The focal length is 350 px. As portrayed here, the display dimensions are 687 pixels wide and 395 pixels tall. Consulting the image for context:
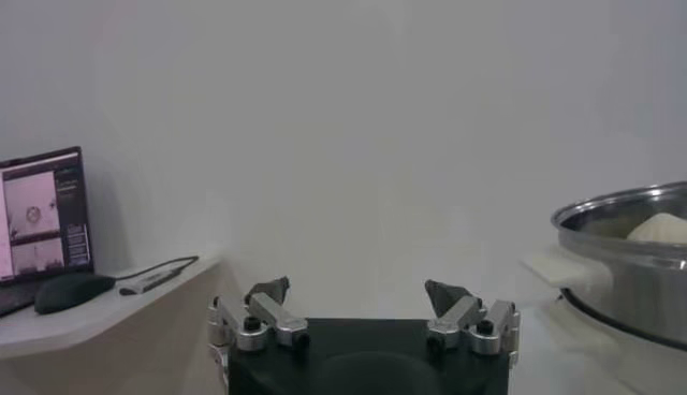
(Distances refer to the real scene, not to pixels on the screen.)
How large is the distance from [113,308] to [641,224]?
632mm

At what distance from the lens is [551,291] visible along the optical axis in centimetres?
64.8

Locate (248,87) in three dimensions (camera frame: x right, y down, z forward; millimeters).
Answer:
(-186, -214, 678)

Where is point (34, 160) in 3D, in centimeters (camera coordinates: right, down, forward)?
(-59.1, -7.3, 66.5)

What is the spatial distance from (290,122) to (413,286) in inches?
15.35

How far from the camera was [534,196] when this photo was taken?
2.097ft

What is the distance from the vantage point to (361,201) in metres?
0.670

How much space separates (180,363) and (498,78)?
846 mm

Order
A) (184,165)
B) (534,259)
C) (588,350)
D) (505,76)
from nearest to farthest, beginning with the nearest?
(588,350) < (534,259) < (505,76) < (184,165)

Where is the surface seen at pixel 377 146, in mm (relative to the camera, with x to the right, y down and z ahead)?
(60, -98, 660)

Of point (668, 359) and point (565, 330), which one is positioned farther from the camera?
point (565, 330)

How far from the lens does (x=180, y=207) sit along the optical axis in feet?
2.326

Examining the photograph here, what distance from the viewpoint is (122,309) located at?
1.397 ft

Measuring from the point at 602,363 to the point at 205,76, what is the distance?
733 mm

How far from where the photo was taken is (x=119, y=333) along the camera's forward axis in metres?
0.747

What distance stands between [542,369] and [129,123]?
839 mm

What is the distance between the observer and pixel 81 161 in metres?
0.656

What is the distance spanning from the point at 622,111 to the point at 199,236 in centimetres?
81.9

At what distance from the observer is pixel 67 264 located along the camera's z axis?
2.133 ft

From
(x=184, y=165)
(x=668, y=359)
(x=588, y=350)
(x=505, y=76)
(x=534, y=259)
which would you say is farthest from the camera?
(x=184, y=165)

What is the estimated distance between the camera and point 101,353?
75.7 centimetres

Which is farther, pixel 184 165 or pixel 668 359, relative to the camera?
pixel 184 165
